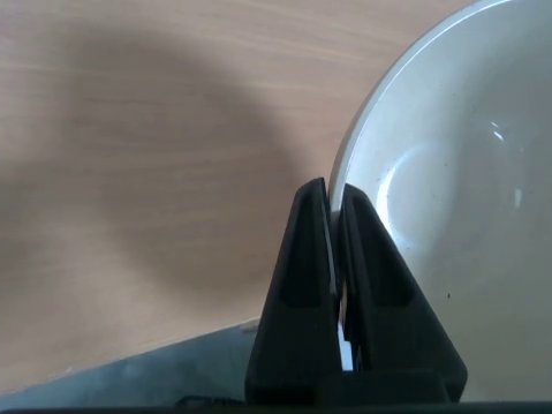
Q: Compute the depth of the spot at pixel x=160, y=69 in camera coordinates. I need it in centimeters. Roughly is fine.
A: 24 centimetres
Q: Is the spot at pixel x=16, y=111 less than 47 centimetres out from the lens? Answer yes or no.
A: yes
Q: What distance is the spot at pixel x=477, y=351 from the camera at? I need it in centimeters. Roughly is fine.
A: 15 centimetres
